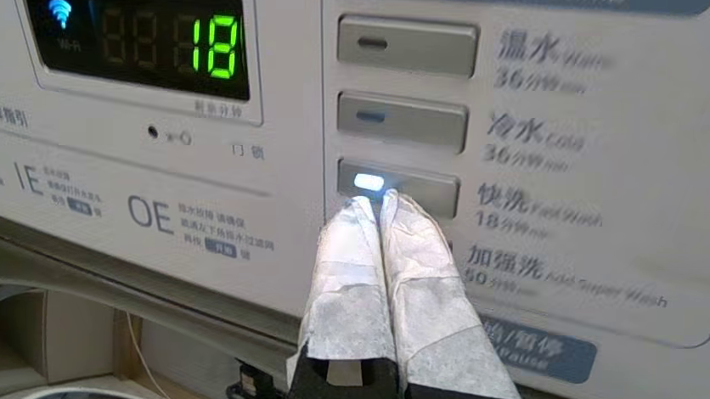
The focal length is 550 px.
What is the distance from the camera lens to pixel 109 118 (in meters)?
0.16

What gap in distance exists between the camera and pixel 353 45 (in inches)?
4.93

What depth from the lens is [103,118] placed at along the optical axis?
0.539 ft

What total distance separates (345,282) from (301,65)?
0.188 ft

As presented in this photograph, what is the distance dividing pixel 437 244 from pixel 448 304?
0.058 feet

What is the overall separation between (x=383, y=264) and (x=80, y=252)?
0.453 feet

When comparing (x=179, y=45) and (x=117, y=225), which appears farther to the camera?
(x=117, y=225)

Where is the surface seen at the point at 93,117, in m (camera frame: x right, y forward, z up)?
(-0.080, 0.166, 0.025)

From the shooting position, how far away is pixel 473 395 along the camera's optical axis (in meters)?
0.08

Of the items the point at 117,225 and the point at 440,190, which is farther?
the point at 117,225

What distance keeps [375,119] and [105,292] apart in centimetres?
13.0

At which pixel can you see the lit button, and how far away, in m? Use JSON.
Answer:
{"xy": [397, 185], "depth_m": 0.134}

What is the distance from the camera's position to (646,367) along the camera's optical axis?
0.13 m

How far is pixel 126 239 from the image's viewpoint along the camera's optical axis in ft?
0.60

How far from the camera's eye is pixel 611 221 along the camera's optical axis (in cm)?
12.1

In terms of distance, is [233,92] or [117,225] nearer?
[233,92]

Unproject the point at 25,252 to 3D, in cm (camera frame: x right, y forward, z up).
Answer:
(-12.8, 20.6, -2.1)

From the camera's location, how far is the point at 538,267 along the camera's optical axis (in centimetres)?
13.2
